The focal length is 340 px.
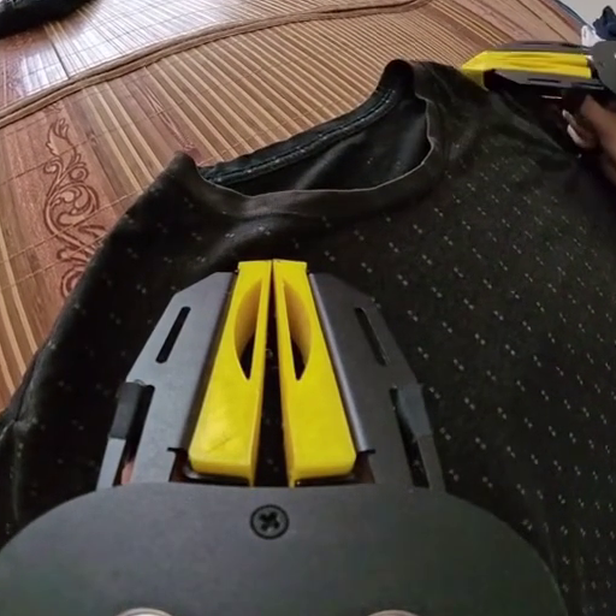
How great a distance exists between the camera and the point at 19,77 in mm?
274

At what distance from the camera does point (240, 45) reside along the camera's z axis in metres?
0.330

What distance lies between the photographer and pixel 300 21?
0.376 meters

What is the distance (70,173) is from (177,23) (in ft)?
1.020

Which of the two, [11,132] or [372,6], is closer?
[11,132]

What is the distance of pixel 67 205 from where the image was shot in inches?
8.60

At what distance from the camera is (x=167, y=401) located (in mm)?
73

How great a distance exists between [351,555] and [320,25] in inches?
21.49

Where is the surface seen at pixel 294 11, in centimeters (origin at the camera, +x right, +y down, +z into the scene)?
(-0.7, -44.7, 39.2)

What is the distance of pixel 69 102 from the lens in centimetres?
25.9

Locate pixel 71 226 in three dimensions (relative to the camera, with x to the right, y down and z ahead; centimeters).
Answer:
(-17.9, -5.8, 21.3)

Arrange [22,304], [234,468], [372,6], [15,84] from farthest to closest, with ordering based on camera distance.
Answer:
1. [372,6]
2. [15,84]
3. [22,304]
4. [234,468]

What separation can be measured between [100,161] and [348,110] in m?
0.245

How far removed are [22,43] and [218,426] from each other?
0.688 m

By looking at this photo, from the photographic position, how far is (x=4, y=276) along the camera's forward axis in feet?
0.618

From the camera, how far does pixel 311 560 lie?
47 mm

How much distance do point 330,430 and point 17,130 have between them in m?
0.403

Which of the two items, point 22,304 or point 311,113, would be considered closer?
point 22,304

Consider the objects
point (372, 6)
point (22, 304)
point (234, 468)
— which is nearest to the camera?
point (234, 468)

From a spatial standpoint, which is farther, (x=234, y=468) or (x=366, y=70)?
(x=366, y=70)

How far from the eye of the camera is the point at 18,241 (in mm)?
200

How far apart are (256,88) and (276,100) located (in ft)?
0.095

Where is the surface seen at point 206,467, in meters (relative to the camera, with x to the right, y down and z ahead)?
(-0.020, 0.034, 0.066)
